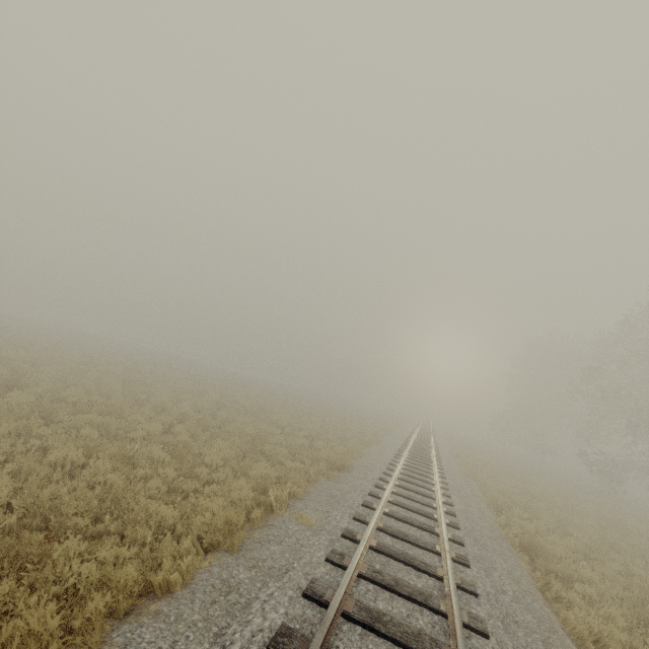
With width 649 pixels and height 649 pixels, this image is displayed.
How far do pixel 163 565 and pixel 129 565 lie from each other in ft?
1.93

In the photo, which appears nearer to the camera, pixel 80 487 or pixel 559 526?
pixel 80 487

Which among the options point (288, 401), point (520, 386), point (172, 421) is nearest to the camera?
point (172, 421)

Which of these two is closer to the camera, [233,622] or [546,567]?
[233,622]

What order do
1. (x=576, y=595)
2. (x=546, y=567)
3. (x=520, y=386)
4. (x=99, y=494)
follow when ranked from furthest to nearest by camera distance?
(x=520, y=386)
(x=546, y=567)
(x=576, y=595)
(x=99, y=494)

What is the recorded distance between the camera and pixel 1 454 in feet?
21.4

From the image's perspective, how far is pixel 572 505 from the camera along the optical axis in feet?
59.1

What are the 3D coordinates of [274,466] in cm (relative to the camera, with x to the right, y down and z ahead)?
(-167, 474, 1079)

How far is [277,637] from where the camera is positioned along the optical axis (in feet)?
11.6

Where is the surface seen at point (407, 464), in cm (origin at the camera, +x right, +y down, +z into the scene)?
(386, 655, 1514)

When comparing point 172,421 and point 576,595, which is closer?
point 576,595

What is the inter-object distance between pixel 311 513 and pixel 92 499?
436 cm

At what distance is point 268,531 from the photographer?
616 cm

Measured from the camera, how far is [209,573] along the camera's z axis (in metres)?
4.62

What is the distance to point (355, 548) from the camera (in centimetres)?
611

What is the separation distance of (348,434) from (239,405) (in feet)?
24.3

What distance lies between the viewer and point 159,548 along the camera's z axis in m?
5.36

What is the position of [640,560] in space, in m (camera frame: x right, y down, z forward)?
(10.49, 7.83, 10.77)

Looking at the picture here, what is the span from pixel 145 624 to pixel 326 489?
20.9ft

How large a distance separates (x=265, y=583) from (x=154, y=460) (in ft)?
17.8

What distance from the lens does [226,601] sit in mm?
4129

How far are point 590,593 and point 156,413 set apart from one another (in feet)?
47.2
